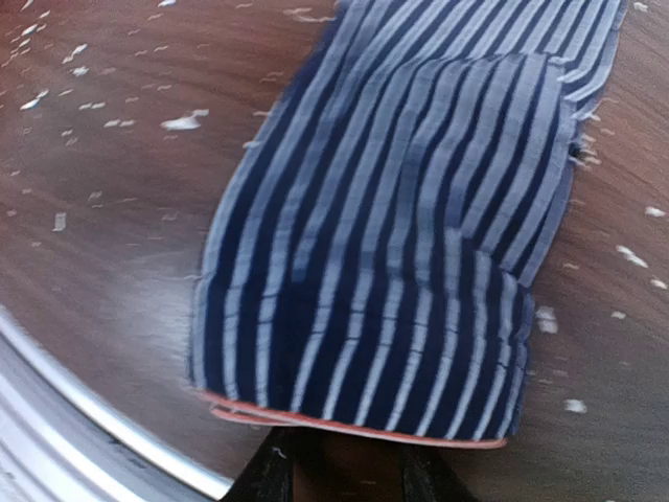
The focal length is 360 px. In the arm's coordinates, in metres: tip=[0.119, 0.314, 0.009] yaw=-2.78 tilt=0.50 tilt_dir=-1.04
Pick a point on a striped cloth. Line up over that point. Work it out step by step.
Striped cloth: pixel (391, 209)
Going straight down, the gripper lands at: (345, 434)
Error right in the picture ≈ 0.014 m
Error up in the picture ≈ 0.065 m
Picture right, in the arm's axes = (cos(yaw), sin(yaw)) = (cos(-2.78), sin(-2.78)) = (-0.935, -0.354)
Picture up, in the arm's axes = (-sin(yaw), cos(yaw)) = (0.354, -0.935)
Move = error right × picture right + error up × picture up = 0.014 × (-0.935, -0.354) + 0.065 × (0.354, -0.935) = (0.010, -0.066) m
New position = tip + move = (0.119, 0.314) + (0.010, -0.066) = (0.129, 0.248) m
Length of the move = √(0.010² + (-0.066)²) = 0.067 m
Lined up to begin with (within 0.02 m)? 0.067 ≥ 0.02, so no
